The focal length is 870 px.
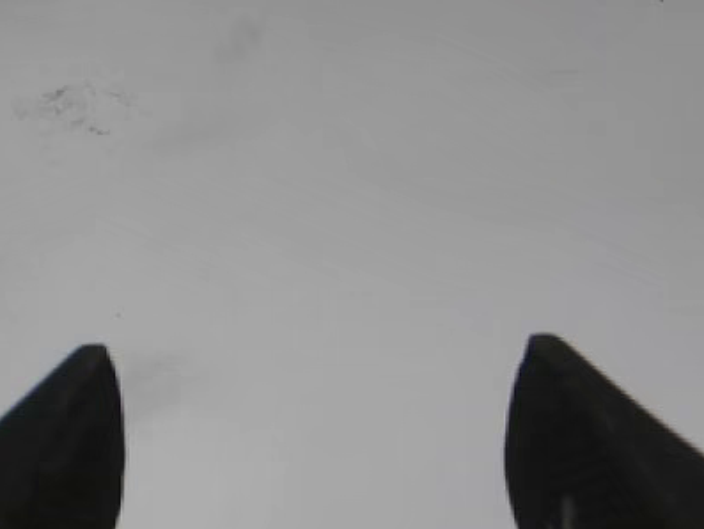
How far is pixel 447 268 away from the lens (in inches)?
15.85

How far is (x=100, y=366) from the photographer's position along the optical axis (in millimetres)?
107

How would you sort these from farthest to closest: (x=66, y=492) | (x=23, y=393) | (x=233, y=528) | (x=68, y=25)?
(x=68, y=25) → (x=23, y=393) → (x=233, y=528) → (x=66, y=492)

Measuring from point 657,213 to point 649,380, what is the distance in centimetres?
9.0

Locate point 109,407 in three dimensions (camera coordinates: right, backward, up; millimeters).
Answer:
(-31, -110, -18)

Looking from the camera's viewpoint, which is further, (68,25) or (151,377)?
(68,25)

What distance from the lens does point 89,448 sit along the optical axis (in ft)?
0.331

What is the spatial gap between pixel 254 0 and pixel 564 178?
22.4cm

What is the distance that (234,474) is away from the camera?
0.349 metres

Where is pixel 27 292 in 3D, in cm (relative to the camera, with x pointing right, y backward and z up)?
(-15.2, -40.5, -1.3)

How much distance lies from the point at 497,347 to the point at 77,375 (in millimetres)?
291

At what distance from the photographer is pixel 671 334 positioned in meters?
0.378

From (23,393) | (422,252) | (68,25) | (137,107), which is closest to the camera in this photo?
(23,393)

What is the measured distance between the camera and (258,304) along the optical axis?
1.298 ft

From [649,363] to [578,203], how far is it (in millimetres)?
88

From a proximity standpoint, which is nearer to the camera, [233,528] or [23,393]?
[233,528]

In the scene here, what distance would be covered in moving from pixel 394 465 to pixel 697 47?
29.6cm

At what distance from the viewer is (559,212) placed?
0.420 metres

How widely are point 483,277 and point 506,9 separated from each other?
0.192m

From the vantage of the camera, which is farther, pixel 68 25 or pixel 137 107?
pixel 68 25

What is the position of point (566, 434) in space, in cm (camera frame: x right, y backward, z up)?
(2.5, -10.2, -1.9)

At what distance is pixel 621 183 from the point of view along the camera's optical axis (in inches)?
16.87

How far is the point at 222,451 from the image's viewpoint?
355 mm
